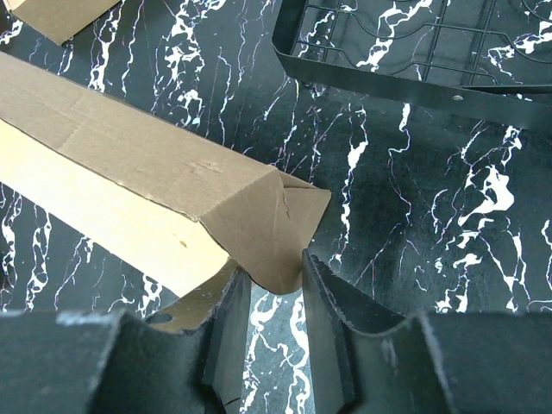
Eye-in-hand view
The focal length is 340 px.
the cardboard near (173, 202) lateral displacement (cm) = left by 3.5
